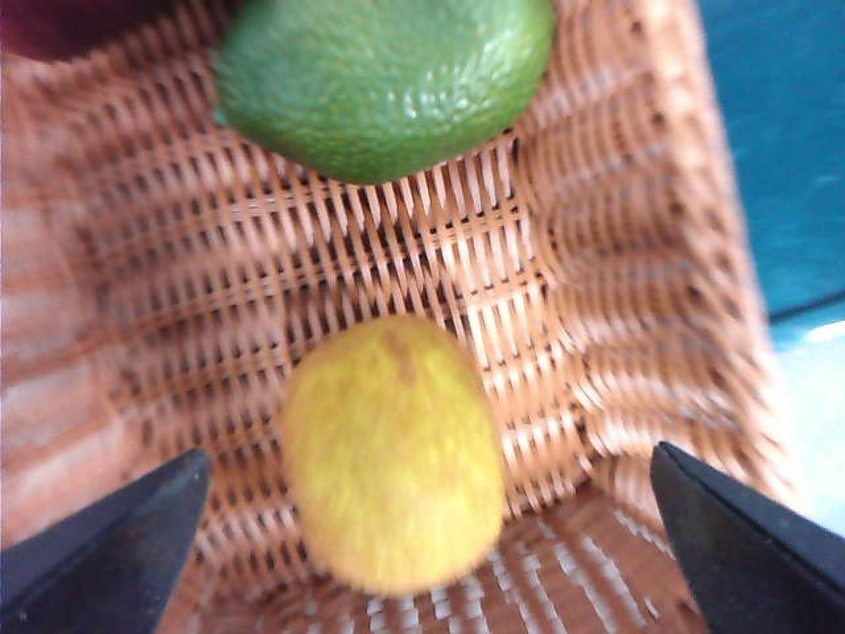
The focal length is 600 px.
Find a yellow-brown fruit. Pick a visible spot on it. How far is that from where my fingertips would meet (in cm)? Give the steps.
Where the fingertips would meet: at (437, 462), depth ≈ 12.3 cm
Yellow-brown fruit: at (392, 456), depth ≈ 14.3 cm
Ahead = object depth − fingertip depth = 14.3 − 12.3 = 2.0 cm
Right of the fingertips ≈ -1.0 cm
Down from the fingertips ≈ 0.3 cm
Total distance = √(ahead² + right² + down²) = √(2.0² + (-1.0)² + 0.3²) = 2.3 cm
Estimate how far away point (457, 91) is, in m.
0.134
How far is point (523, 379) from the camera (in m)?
0.189
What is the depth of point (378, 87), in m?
0.130
